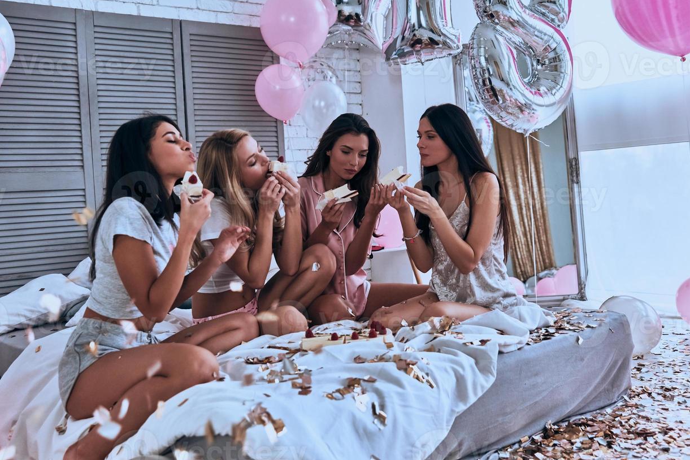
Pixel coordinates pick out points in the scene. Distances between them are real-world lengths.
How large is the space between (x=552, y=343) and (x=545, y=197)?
94.7 inches

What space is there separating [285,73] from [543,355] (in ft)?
8.28

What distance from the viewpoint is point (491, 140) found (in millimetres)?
4141

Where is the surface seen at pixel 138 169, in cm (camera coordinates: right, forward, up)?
(-58, 190, 17)

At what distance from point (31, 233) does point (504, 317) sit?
8.32 feet

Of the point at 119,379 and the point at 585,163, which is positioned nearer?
the point at 119,379

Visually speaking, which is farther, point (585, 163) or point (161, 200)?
point (585, 163)

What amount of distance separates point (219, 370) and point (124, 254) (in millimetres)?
396

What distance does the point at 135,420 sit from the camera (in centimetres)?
166

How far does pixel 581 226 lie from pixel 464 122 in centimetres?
213

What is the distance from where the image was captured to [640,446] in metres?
2.08

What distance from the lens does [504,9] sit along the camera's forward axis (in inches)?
117

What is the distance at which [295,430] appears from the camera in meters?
1.49

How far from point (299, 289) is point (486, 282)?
700mm

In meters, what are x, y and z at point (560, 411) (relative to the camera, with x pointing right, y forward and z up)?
(0.68, 2.23, -0.58)

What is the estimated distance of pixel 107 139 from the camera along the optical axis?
12.6 ft

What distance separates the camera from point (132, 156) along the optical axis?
1.91m

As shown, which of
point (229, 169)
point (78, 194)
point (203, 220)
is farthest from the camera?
point (78, 194)

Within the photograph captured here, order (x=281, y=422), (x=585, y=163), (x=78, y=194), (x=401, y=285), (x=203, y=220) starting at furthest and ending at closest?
(x=585, y=163)
(x=78, y=194)
(x=401, y=285)
(x=203, y=220)
(x=281, y=422)

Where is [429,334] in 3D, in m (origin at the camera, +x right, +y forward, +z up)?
(0.26, 2.12, -0.32)

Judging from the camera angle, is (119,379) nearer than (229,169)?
Yes

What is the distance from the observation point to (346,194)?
8.68 feet

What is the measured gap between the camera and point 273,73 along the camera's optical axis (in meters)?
4.06
